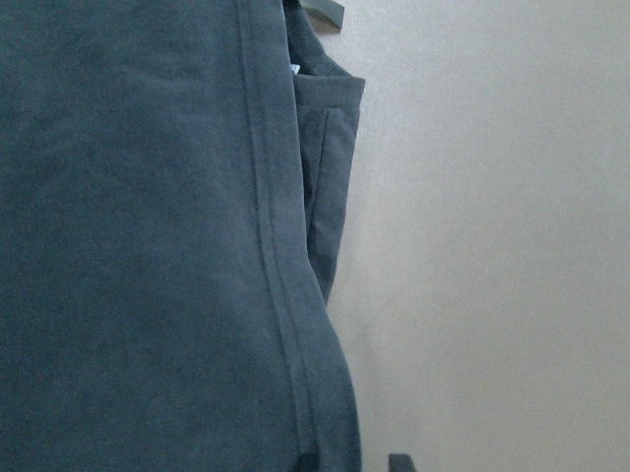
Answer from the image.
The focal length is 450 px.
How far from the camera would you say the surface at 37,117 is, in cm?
19.6cm.
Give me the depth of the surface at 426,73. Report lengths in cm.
24.6cm.
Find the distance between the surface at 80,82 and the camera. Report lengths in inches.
7.9in.
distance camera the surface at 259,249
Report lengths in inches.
7.2in.
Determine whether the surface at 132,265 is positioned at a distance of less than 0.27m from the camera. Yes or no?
Yes.
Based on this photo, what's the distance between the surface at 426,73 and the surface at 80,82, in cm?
17.2cm.
